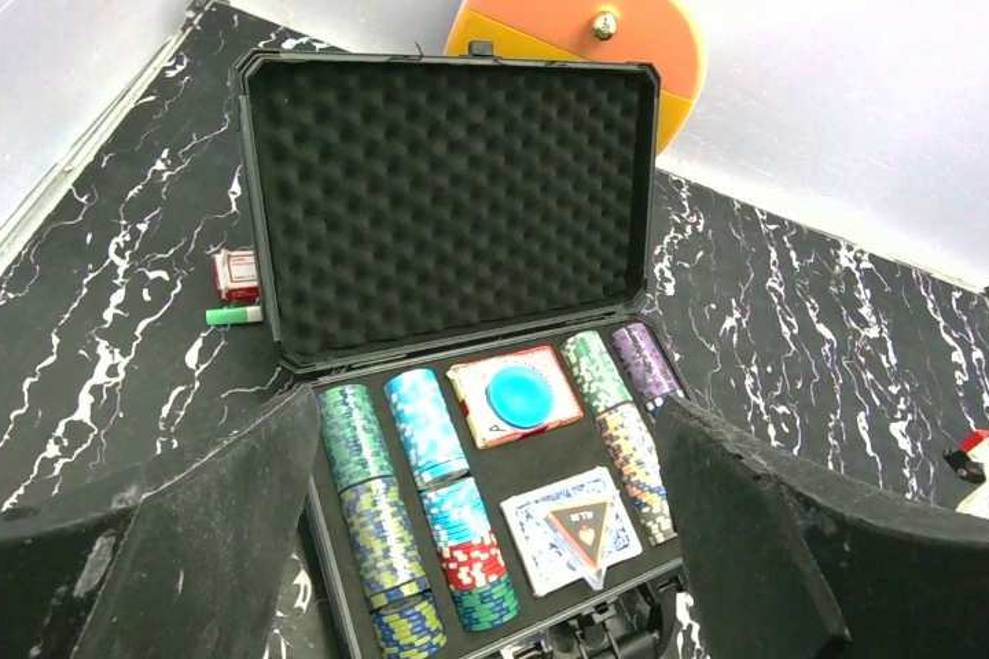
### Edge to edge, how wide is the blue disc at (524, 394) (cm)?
Around 5.0 cm, I'd say.

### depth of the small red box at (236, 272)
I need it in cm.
Maybe 47.8 cm.

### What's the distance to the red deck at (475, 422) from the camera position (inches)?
Estimated at 17.0 in.

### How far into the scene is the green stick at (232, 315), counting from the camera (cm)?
Around 46.8 cm.

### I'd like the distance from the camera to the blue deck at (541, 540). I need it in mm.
Maybe 406 mm.

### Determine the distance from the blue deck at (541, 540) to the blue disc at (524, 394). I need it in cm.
Around 10.5 cm.

